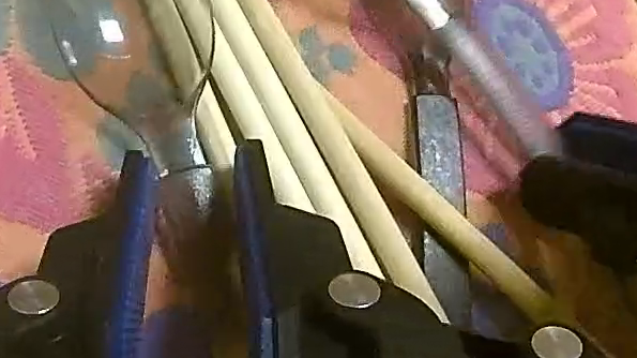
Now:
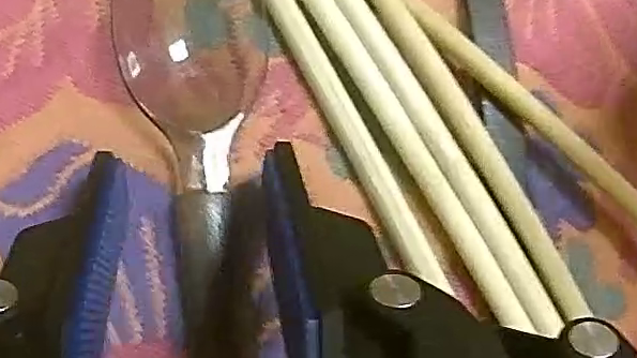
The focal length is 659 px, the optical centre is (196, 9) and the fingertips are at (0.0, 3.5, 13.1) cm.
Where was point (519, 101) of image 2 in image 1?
[461, 236]
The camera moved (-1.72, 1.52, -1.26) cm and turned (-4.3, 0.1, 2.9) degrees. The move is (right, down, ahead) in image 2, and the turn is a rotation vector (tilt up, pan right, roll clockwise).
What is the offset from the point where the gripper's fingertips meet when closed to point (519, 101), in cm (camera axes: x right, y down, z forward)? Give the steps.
Match in image 1: (461, 236)
Lens distortion: too large to triangulate
Estimated depth ≈ 14.3 cm
Right of the camera ≈ 7.7 cm
Down from the camera ≈ 2.2 cm
From the fingertips = (right, down, depth) - fingertips = (7.7, 2.2, 14.3) - (0.0, 3.5, 13.1) = (7.7, -1.3, 1.2) cm
Between the fingers? no
